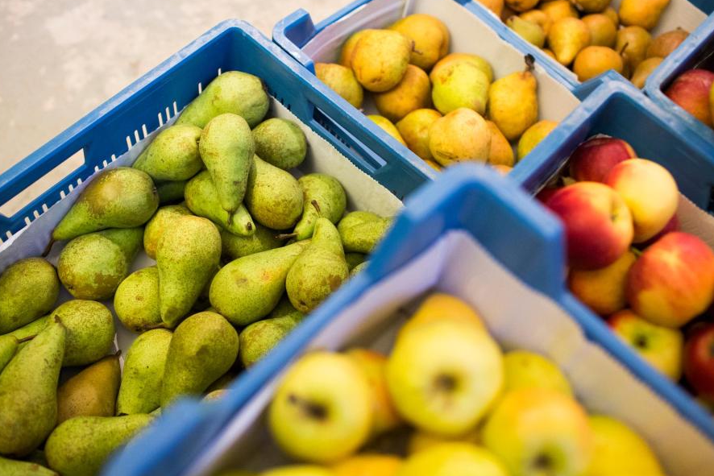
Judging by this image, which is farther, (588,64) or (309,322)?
(588,64)

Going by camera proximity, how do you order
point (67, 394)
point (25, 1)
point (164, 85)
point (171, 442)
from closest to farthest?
point (171, 442) < point (67, 394) < point (164, 85) < point (25, 1)

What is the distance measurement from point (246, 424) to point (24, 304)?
0.72 m

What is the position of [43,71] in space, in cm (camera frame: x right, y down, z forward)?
(-104, -55, 198)

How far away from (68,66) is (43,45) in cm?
13

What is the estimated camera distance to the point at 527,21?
5.75 feet

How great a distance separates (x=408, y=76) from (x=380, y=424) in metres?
1.09

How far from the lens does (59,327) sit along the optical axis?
3.35 feet

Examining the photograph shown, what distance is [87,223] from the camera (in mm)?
1159

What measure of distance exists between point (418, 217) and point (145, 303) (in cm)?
73

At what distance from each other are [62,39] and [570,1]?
1.67 m

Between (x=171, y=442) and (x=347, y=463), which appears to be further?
(x=347, y=463)

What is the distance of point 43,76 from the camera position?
6.45ft

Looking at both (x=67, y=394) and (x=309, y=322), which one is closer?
(x=309, y=322)

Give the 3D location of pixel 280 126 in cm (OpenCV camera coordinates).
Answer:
(-16, -24, 129)

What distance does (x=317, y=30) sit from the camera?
1.48 meters

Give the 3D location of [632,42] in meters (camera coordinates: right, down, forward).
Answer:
(0.77, -0.55, 1.73)

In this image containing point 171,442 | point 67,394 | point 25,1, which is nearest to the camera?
point 171,442

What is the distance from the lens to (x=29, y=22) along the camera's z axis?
2065 mm

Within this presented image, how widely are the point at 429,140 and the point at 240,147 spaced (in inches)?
18.3

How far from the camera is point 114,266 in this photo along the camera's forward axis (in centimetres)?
116

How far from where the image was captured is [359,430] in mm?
567

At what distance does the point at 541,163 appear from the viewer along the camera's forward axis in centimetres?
85
